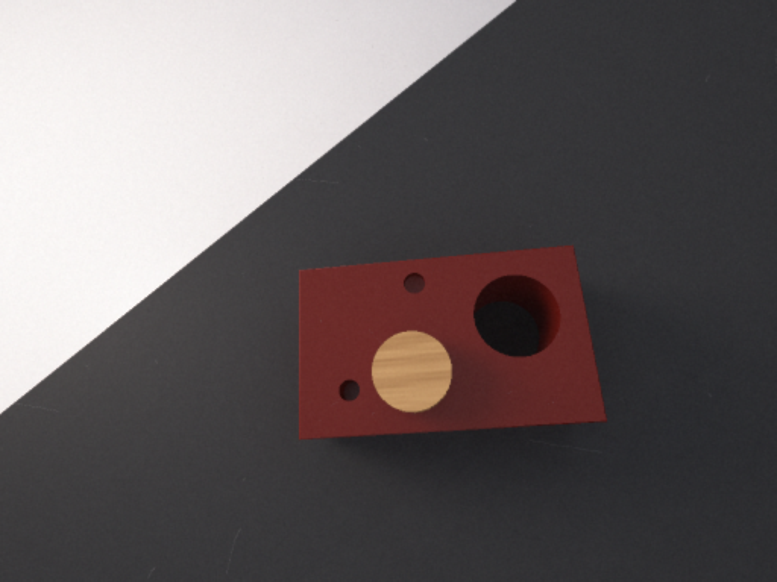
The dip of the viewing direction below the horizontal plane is 72°.
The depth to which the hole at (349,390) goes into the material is 13 mm.
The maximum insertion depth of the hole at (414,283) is 5 mm.
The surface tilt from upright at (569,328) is 90°.
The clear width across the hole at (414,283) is 12 mm.
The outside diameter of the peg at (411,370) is 38 mm.
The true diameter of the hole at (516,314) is 43 mm.
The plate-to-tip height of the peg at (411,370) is 13 mm.
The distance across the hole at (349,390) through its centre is 11 mm.
